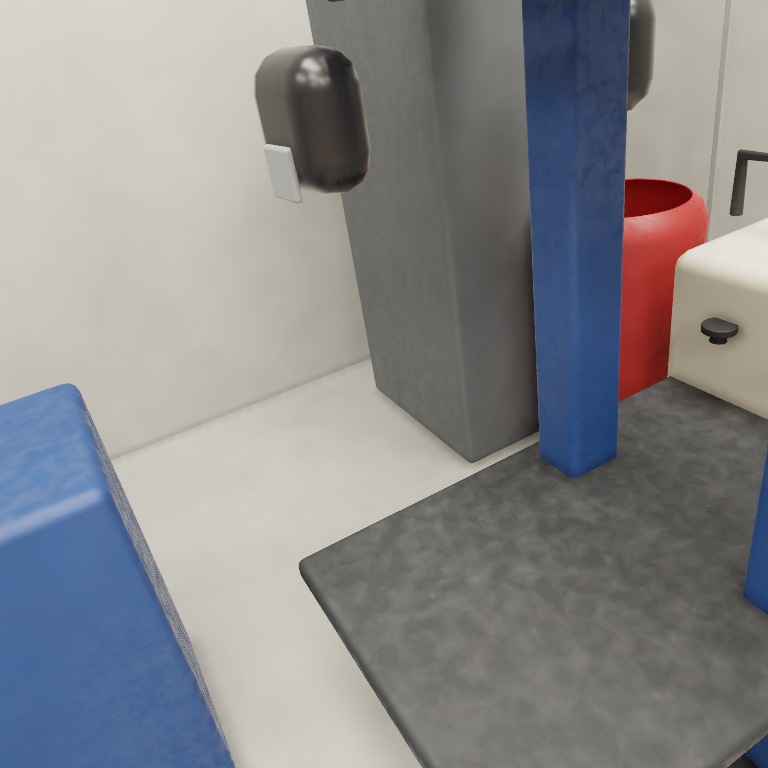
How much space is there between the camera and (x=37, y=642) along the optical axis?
1231mm

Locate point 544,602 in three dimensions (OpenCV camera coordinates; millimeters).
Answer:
(330, 450, 1369)

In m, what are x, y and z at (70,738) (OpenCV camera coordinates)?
(-0.636, 0.720, 1.349)

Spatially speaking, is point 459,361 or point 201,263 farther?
point 201,263

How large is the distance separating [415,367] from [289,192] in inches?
53.66

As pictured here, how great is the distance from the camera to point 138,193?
105.20 inches

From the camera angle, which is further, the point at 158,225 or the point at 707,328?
the point at 158,225

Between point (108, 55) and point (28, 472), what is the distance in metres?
1.842

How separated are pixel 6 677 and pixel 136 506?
1.518 meters

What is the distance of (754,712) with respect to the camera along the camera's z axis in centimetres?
111.1

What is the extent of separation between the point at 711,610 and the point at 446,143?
1446mm

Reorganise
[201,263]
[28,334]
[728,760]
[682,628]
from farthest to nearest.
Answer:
[201,263]
[28,334]
[682,628]
[728,760]

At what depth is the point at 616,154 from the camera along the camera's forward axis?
4.393ft

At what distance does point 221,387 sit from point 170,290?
534mm

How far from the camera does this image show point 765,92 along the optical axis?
2982 millimetres

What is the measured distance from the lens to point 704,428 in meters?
1.779

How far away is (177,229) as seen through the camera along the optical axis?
2.798 m

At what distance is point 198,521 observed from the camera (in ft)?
8.432

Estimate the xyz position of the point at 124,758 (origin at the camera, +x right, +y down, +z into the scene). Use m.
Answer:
(-0.561, 0.810, 1.438)

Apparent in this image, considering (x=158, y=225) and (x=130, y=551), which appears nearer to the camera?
(x=130, y=551)

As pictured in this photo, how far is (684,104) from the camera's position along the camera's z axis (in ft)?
11.003

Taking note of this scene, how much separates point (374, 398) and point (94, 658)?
1988mm

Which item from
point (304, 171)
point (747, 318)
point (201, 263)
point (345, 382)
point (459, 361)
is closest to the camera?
point (304, 171)
